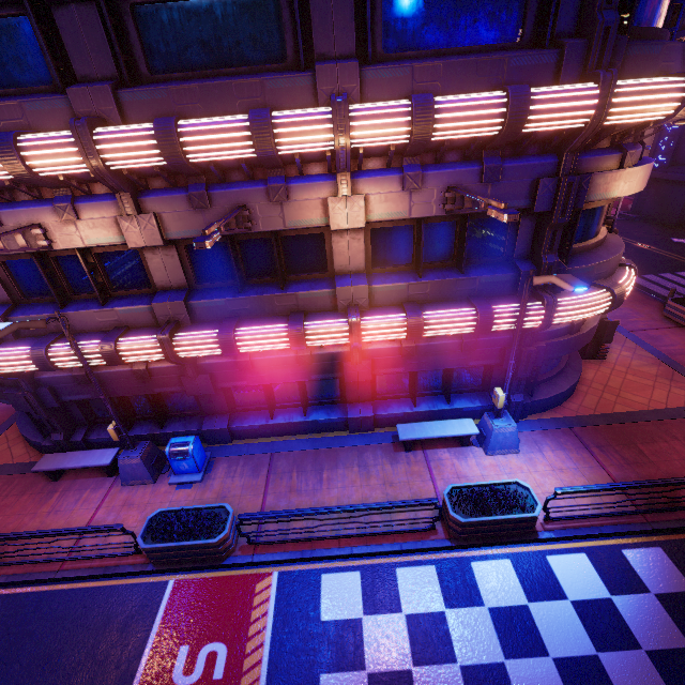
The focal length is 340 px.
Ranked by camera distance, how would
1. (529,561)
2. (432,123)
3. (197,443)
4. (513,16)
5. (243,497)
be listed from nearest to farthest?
(432,123)
(513,16)
(529,561)
(243,497)
(197,443)

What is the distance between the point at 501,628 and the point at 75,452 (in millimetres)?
12974

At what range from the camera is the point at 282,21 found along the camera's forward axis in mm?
7082

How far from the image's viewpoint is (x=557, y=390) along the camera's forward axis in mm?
12055

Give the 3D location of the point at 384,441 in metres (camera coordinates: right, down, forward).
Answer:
(1.42, 3.33, 11.53)

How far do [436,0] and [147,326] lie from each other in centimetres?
1031

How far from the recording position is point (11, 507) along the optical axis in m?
10.5

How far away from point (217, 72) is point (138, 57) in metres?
1.61

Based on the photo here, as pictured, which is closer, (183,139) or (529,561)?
(183,139)

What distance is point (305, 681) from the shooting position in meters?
6.73

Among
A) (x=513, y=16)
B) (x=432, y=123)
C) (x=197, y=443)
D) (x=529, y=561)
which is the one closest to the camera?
(x=432, y=123)

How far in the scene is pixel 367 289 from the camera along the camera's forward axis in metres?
9.27

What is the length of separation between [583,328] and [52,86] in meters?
15.4

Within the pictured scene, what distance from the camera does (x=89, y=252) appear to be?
9.07 meters

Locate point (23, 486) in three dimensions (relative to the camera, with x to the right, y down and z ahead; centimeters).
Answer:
(-1038, 468, 1112)

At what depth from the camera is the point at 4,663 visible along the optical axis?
24.1ft

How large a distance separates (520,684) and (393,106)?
37.0ft

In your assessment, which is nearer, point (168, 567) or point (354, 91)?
point (354, 91)

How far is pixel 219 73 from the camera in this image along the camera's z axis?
24.0ft

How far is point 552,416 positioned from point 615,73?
31.6 ft

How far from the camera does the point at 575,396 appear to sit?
41.7 feet

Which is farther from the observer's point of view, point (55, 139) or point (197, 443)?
point (197, 443)

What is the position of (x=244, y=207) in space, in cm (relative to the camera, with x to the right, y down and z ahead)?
(-230, -318, 805)
